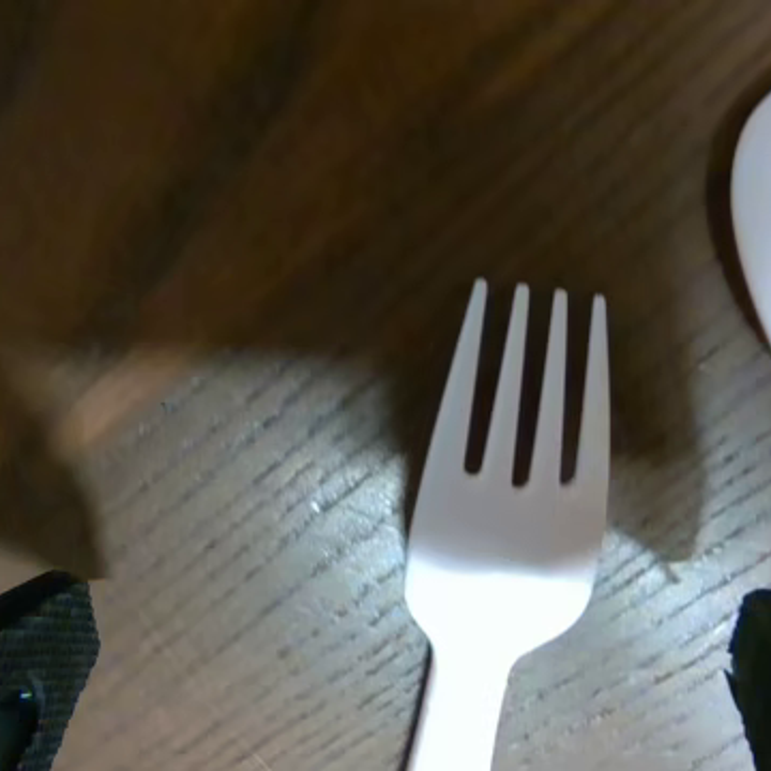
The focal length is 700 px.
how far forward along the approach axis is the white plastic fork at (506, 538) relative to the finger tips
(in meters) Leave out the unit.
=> 0.010
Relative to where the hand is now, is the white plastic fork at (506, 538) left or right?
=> right
